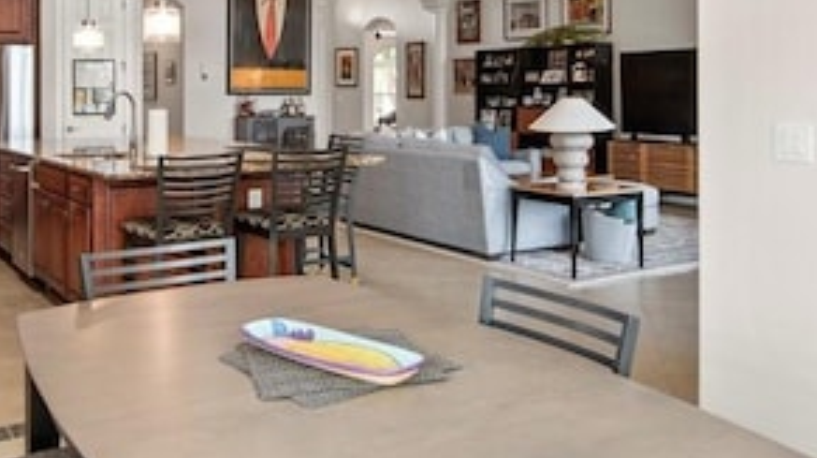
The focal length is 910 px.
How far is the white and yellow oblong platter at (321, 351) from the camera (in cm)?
171.0
